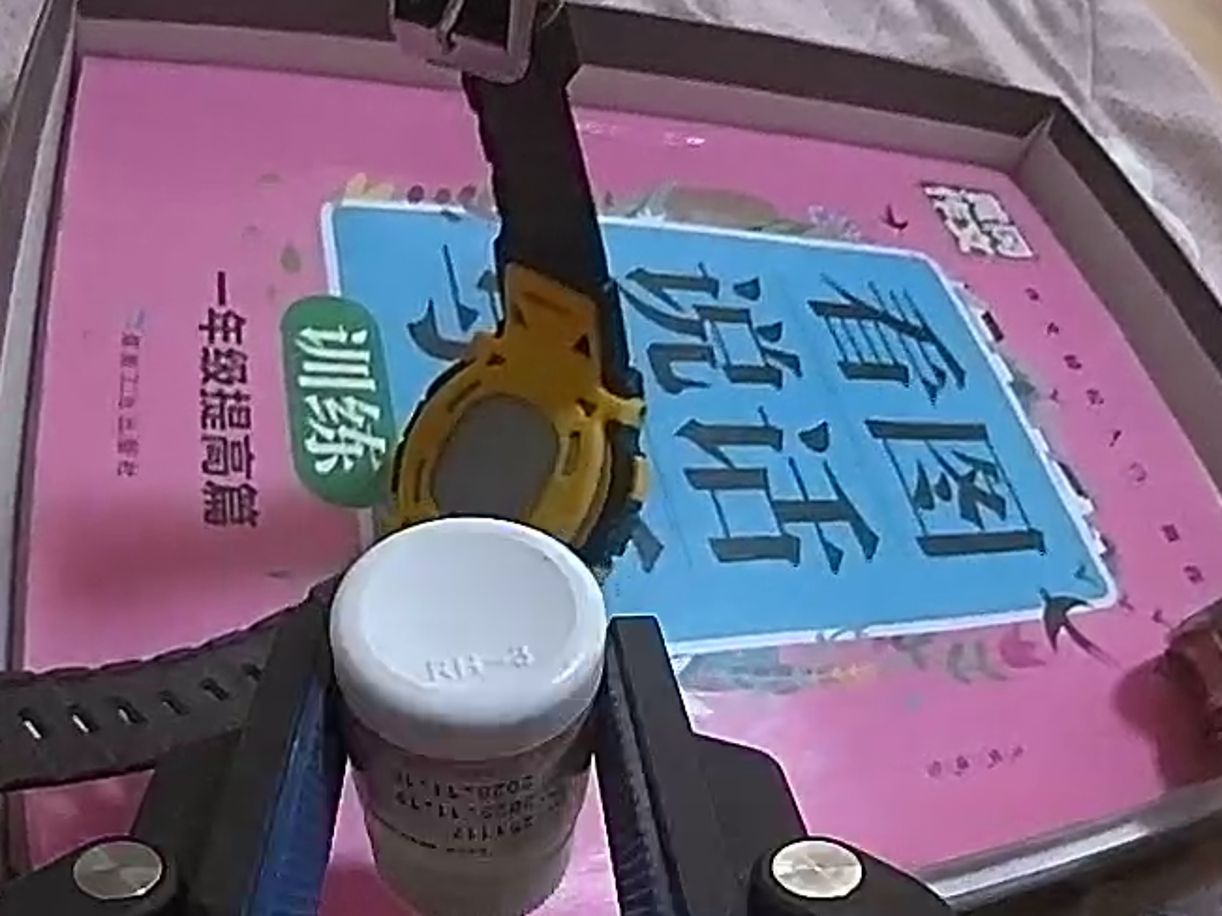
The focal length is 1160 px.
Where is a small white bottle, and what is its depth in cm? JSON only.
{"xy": [466, 714], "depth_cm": 9.9}
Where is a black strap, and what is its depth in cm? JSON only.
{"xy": [520, 412], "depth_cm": 18.3}
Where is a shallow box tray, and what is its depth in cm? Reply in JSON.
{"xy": [14, 261], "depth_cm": 19.6}
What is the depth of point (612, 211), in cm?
27.8
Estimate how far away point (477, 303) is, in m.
0.24
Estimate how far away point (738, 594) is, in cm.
20.6
